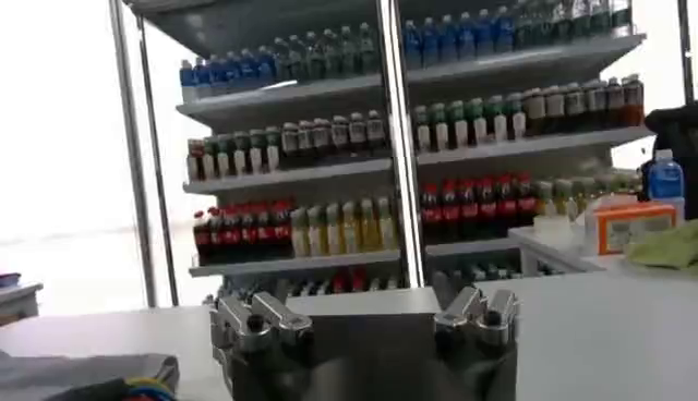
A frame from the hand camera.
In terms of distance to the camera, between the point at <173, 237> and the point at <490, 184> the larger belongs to the point at <173, 237>.
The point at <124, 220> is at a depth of 2.2 meters.
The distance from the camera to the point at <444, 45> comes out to 1.4 meters.
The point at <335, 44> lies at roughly 1.5 meters from the camera.
